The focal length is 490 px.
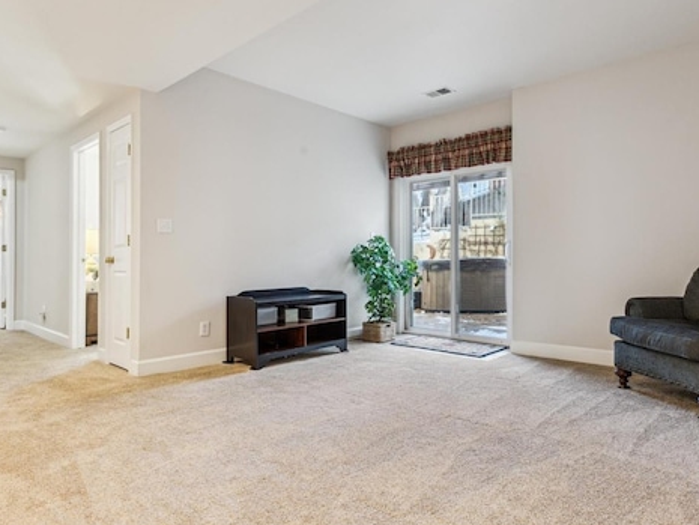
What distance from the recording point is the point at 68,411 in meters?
2.93

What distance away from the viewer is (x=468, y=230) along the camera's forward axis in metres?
5.37

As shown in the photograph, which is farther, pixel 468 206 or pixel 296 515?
pixel 468 206

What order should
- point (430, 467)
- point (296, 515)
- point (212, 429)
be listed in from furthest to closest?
1. point (212, 429)
2. point (430, 467)
3. point (296, 515)

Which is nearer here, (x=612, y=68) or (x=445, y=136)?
(x=612, y=68)

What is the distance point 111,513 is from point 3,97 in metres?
3.84

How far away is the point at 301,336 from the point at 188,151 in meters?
1.88

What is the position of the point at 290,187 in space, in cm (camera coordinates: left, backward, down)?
(58, -489, -75)

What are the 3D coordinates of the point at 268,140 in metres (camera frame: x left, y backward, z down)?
(0.77, -4.69, -1.17)

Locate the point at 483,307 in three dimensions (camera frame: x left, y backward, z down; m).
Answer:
(-1.48, -5.31, 0.50)

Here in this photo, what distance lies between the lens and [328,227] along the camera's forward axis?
5252mm

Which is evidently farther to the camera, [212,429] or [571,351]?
[571,351]

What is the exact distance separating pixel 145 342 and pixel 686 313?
4023mm

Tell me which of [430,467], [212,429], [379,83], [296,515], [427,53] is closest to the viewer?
[296,515]

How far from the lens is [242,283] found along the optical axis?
448 cm

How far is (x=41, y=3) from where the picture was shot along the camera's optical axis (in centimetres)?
258

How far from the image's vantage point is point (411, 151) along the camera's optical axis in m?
5.67

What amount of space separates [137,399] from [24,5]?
7.60 ft

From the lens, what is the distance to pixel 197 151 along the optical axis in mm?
4167

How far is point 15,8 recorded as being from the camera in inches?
104

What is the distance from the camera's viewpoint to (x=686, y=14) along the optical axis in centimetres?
315

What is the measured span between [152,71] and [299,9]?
4.68ft

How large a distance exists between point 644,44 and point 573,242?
1640mm
